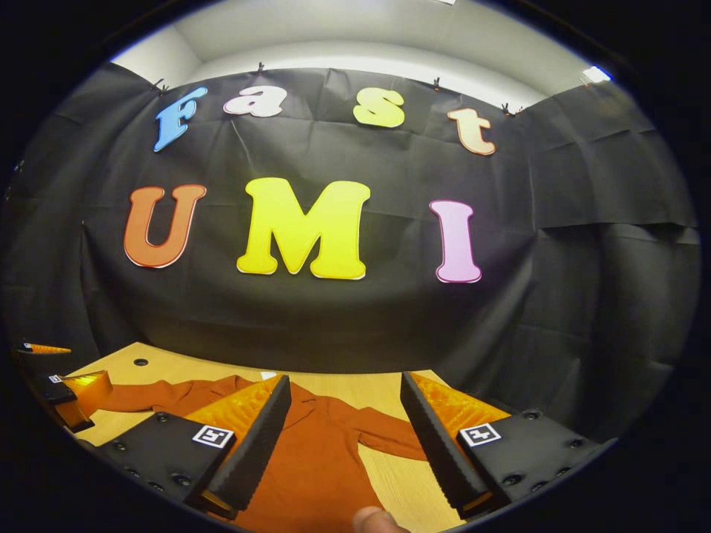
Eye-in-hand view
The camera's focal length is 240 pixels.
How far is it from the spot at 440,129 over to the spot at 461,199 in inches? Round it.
13

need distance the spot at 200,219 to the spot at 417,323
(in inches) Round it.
31

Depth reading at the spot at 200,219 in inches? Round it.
23

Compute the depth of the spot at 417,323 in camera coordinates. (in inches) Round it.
29

